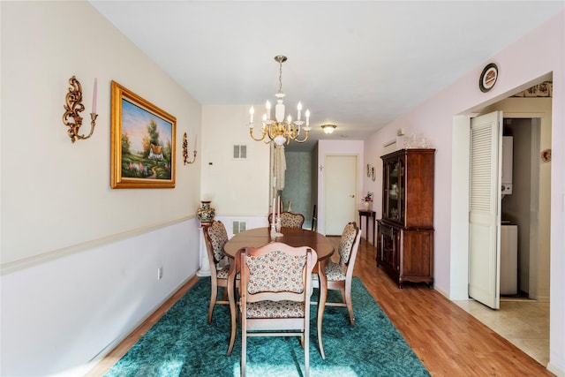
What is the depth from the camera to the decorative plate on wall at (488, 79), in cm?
266.8
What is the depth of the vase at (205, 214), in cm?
388.1
